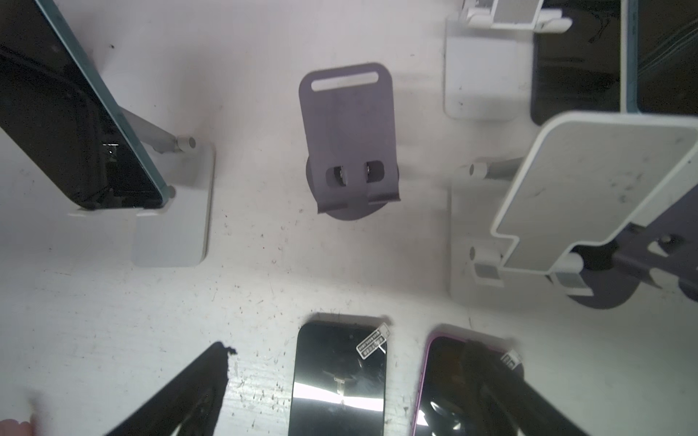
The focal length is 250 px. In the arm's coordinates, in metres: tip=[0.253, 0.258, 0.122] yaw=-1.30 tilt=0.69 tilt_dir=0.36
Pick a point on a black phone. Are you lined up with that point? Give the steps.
Black phone: pixel (338, 400)
Going straight down, the gripper lands at: (356, 309)
Offset right in the image ≈ -0.014 m
Offset up in the image ≈ -0.063 m
Image right, in the arm's axes = (cos(yaw), sin(yaw)) = (cos(-1.30), sin(-1.30)) = (0.267, -0.964)
Image up, in the arm's axes = (-sin(yaw), cos(yaw)) = (0.964, 0.267)
Move = offset right × image right + offset up × image up = -0.014 × (0.267, -0.964) + (-0.063) × (0.964, 0.267) = (-0.064, -0.003) m
Goal = tip + move = (0.253, 0.258) + (-0.064, -0.003) = (0.189, 0.255) m
Distance to move = √((-0.064)² + (-0.003)²) = 0.064 m
Lined up (within 0.02 m)? 0.064 ≥ 0.02, so no
